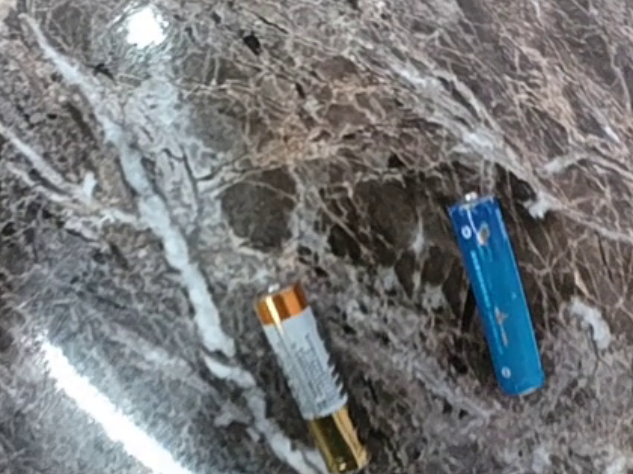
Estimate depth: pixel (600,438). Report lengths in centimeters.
Around 11.1 centimeters.
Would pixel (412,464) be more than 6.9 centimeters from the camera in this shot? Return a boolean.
True
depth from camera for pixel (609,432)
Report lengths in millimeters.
Around 111 millimeters.
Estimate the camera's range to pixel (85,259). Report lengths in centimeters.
Maybe 10.7 centimeters.
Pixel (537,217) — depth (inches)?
The camera is 4.2 inches from pixel (537,217).
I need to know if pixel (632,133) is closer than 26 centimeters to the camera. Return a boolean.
True
